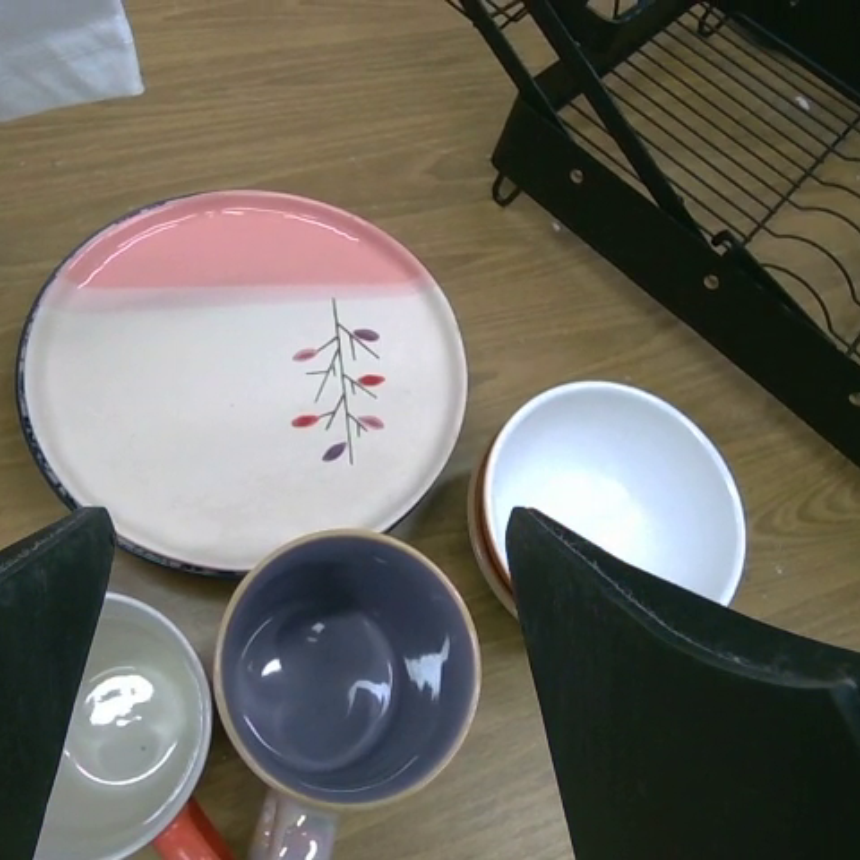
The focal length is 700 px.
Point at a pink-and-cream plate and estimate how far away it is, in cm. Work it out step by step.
Position in the image: (244, 377)
Edges: (26, 441), (452, 312)
Size in pixels = √((452 − 26)² + (441 − 312)²) = 445 px
True size ≈ 21.2 cm
Depth = focal length × true size / size in pixels = 700 × 21.2 / 445 = 33.3 cm
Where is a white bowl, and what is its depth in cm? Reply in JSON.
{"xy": [597, 455], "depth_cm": 33.5}
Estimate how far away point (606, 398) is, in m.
0.32
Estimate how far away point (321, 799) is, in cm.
20.3
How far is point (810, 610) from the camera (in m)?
0.37
